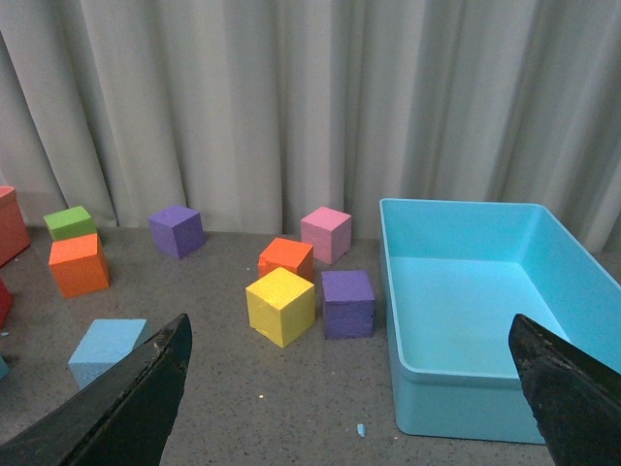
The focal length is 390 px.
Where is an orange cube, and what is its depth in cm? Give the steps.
Position in the image: (79, 264)
Edge pixels: (72, 238), (85, 293)
Size in the image = √((85 - 72)² + (293 - 238)²) = 57 px
Physical size ≈ 8.3 cm
Distance from the camera = focal length · physical size / size in the image = 390 · 8.3 / 57 = 56.8 cm
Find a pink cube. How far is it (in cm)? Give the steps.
Position in the image: (326, 227)
Edge pixels: (324, 262), (327, 208)
Size in the image = √((327 - 324)² + (262 - 208)²) = 54 px
Physical size ≈ 9.0 cm
Distance from the camera = focal length · physical size / size in the image = 390 · 9.0 / 54 = 65.0 cm
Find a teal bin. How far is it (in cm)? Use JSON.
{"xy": [467, 266], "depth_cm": 61.2}
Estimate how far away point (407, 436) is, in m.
0.368
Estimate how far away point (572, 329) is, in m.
0.465
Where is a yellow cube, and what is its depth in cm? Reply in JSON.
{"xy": [281, 298], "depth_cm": 44.5}
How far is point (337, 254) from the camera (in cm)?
62.8
